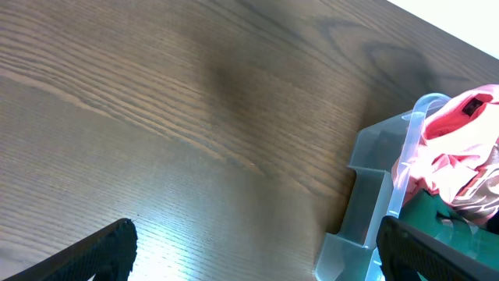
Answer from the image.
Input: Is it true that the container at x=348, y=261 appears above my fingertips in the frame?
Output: no
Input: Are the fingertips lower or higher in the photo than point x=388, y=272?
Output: higher
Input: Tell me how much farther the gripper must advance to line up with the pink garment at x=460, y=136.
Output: about 15.0 cm
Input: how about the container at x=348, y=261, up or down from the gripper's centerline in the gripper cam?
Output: down
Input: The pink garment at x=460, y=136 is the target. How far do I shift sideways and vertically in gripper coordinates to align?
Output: right by 20.4 cm and down by 3.1 cm
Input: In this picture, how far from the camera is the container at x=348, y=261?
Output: about 31.0 cm
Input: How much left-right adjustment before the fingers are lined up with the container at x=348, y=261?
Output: right by 12.2 cm
